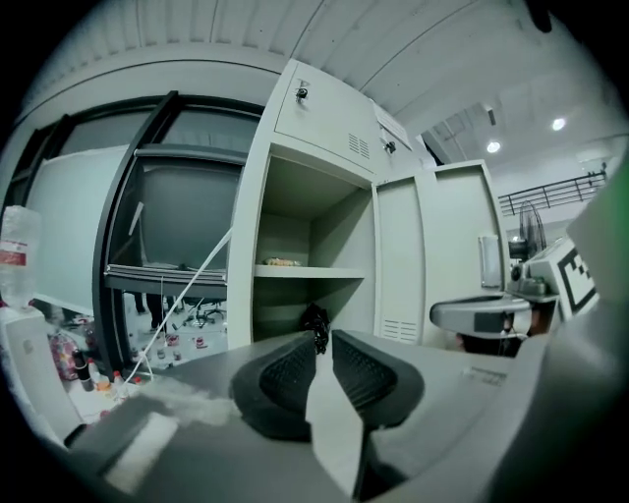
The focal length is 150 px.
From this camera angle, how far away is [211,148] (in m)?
0.750

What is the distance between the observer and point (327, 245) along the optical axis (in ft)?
1.704

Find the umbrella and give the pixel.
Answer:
(314, 318)

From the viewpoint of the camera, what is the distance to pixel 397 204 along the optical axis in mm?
293

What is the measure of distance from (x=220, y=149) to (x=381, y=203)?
109.6 centimetres

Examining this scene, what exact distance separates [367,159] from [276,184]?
0.771ft

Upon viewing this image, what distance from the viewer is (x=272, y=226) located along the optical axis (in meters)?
0.593

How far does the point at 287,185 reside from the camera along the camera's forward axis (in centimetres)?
35.0

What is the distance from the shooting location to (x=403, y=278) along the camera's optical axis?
269 mm

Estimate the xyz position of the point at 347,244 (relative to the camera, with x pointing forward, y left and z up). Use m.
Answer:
(0.424, -0.088, 0.028)

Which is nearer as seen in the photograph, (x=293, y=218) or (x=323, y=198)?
(x=323, y=198)

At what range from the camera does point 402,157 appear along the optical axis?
423 mm

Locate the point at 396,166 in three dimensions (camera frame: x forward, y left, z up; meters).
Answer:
(0.389, -0.247, 0.271)

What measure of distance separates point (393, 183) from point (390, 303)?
0.264m

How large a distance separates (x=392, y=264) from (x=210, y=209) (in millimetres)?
1014

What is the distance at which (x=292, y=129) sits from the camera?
0.234 metres

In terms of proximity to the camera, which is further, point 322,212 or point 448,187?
point 322,212

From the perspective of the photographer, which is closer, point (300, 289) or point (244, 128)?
point (300, 289)
